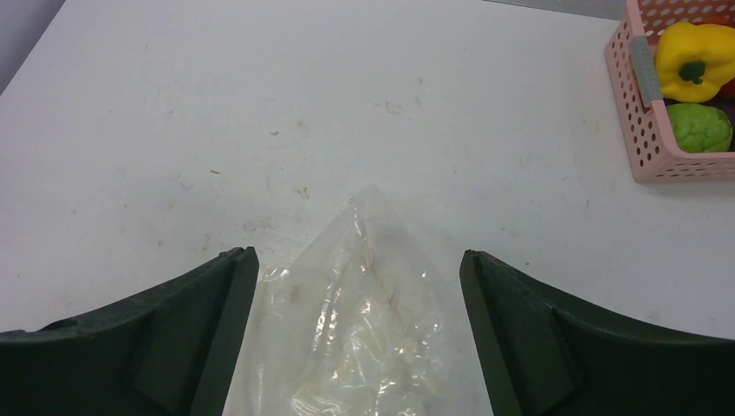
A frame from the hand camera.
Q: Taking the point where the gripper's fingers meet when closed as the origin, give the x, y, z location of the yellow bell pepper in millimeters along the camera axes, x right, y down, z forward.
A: 318, -166, 205
